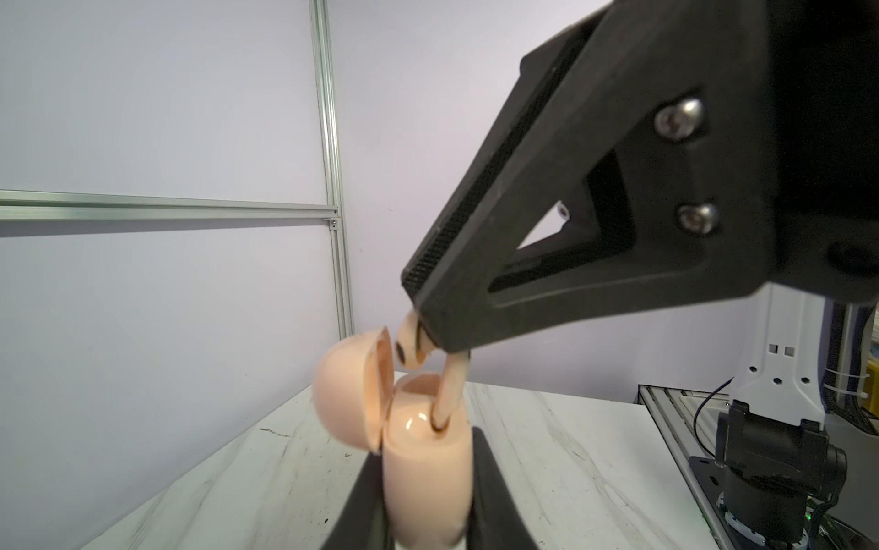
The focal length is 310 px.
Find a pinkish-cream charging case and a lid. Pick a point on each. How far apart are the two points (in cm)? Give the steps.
Pinkish-cream charging case: at (373, 415), depth ≈ 7.1 cm
Lid: at (352, 388), depth ≈ 7.0 cm
Difference across the image ≈ 0.8 cm
Depth difference = 7.1 - 7.0 = 0.1 cm
Straight-line distance = √(difference across the image² + depth difference²) = √(0.8² + 0.1²) = 0.8 cm
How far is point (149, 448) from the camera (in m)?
0.459
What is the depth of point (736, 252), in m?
0.067
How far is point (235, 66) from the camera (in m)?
0.568
